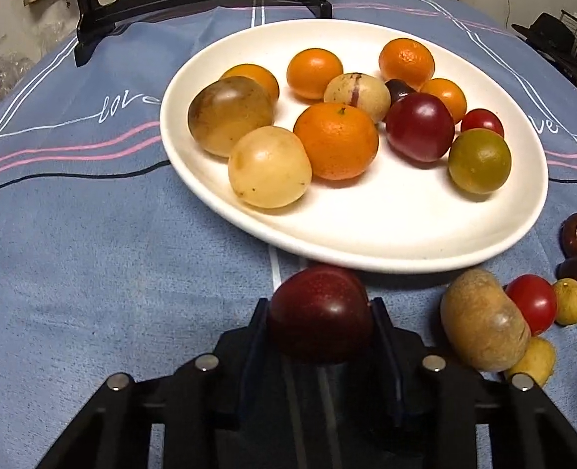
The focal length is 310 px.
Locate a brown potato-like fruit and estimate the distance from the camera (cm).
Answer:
(484, 319), 8.9 cm

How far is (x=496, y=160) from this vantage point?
0.131 m

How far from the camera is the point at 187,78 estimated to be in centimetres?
17.8

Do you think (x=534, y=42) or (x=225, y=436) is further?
(x=534, y=42)

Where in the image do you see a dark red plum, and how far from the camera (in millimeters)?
(319,311), 94 millimeters

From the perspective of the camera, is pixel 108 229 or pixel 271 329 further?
pixel 108 229

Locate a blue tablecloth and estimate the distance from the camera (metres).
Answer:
(71, 261), 0.135 metres

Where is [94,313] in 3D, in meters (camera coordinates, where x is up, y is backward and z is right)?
(-0.038, -0.122, -0.095)

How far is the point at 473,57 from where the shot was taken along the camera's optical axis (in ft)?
0.895

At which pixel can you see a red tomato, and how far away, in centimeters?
(533, 302), 10.2 centimeters

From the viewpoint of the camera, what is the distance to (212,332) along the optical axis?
122mm

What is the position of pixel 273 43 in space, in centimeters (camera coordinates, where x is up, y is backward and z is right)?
(16.3, -22.4, -1.6)

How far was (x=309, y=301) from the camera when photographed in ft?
0.313

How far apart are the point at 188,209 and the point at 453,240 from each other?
0.136 m

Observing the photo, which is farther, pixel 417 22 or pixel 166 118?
pixel 417 22

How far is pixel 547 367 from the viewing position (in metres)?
0.087

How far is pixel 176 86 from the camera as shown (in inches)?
6.56

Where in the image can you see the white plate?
[393,231]

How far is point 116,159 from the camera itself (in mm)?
175

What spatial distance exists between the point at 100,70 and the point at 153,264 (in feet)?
0.882

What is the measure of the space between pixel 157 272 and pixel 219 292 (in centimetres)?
3.3

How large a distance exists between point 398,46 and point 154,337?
0.245 metres
